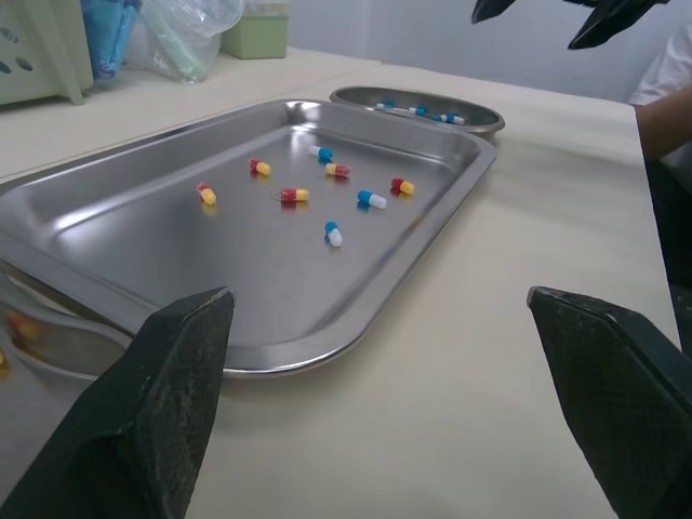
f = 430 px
Prompt: distance from camera to the surface at (290,371) in metres? Just the number.
Response: 0.126

Prompt: Is the surface at (279,207) less than 0.2 meters away from where the picture was taken?
Response: No

Prompt: Which sits further from the lens, the surface at (119,197) or the surface at (85,114)?
Response: surface at (85,114)

